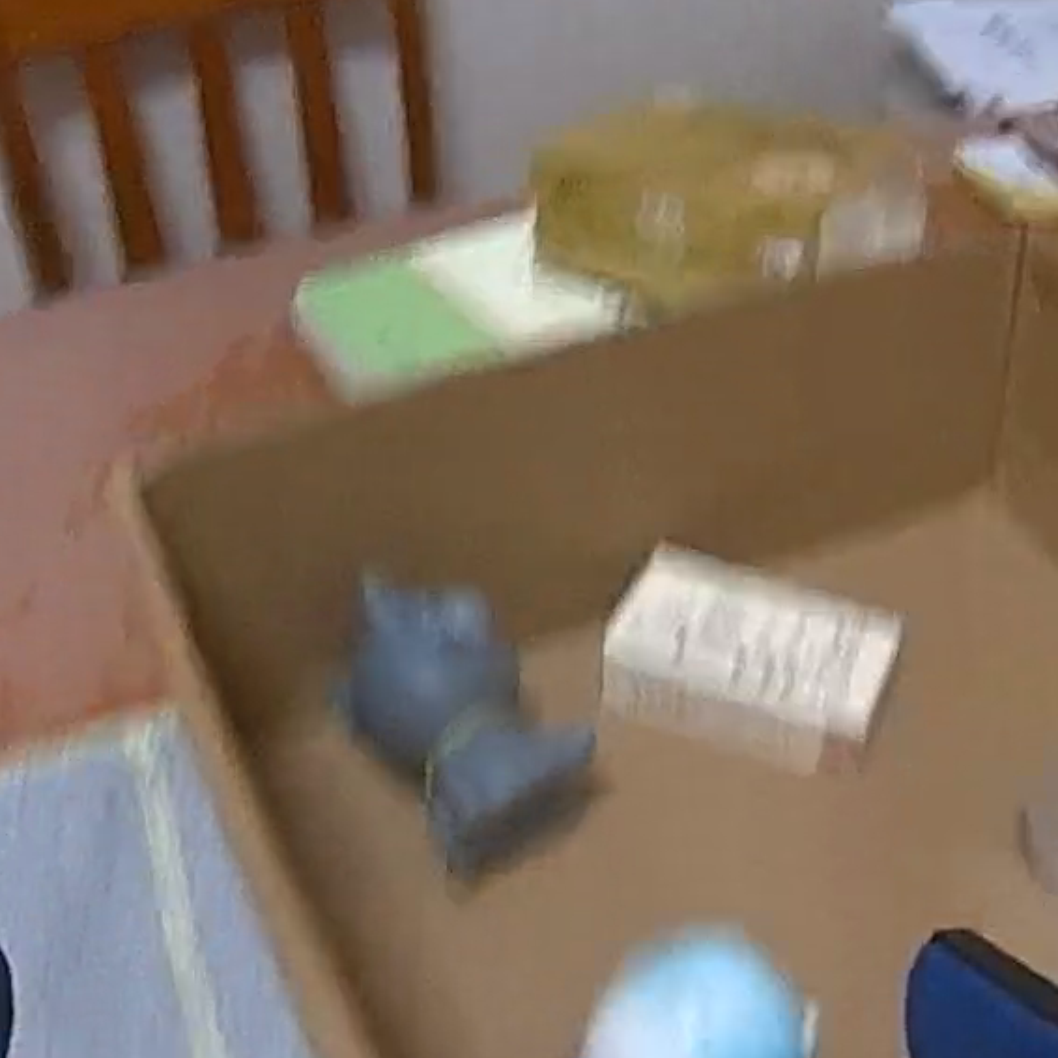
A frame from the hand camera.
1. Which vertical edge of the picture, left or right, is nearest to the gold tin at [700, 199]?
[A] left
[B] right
B
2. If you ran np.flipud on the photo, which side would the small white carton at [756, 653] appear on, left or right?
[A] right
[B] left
A
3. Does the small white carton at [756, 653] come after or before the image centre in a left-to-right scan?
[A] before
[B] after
B
